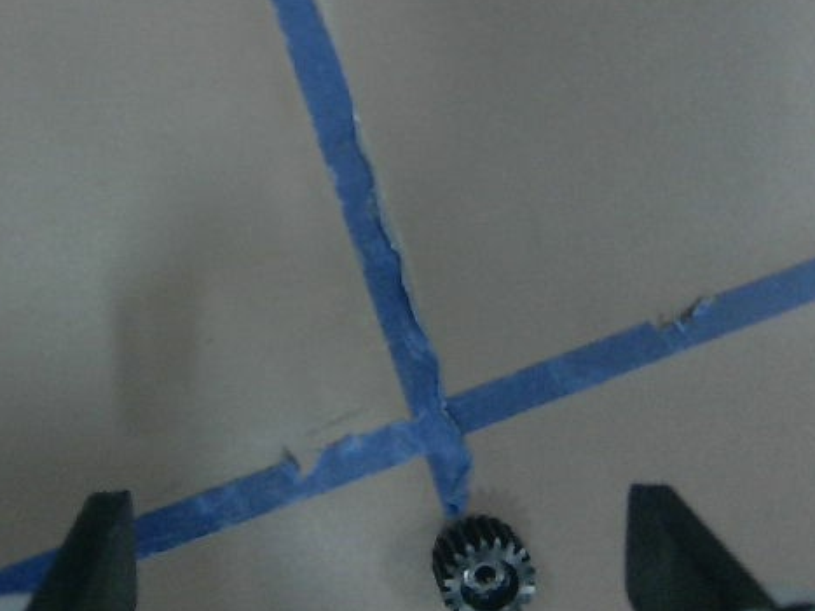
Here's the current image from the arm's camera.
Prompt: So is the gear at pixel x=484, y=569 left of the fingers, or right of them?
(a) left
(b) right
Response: b

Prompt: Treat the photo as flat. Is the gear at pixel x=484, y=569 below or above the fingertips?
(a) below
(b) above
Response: a

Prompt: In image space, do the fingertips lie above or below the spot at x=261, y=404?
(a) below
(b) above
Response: a

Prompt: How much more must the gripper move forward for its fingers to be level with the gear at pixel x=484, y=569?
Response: 21 millimeters

